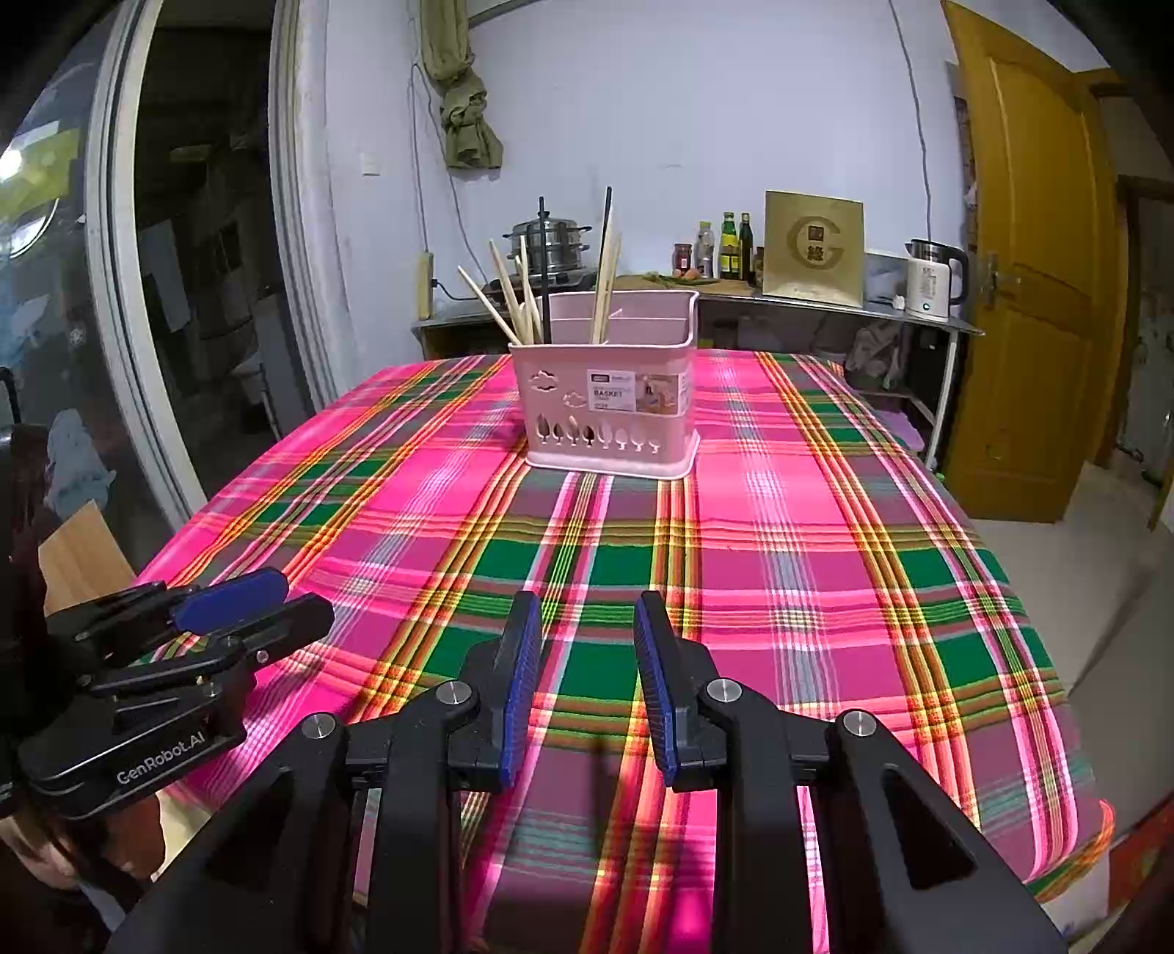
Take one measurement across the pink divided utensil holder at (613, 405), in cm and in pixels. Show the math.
Physical size ~ 14.2 cm
Opposite edges: (518, 384), (692, 384)
Apparent size = 692 - 518 = 174 px
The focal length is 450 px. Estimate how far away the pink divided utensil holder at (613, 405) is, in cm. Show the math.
Depth = focal length * physical size / apparent size = 450 * 14.2 / 174 = 36.7 cm
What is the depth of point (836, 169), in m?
1.124
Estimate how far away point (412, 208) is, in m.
1.232
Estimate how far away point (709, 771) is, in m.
0.062
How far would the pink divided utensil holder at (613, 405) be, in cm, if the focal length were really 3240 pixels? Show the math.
Depth = focal length * physical size / apparent size = 3240 * 14.2 / 174 = 264.4 cm
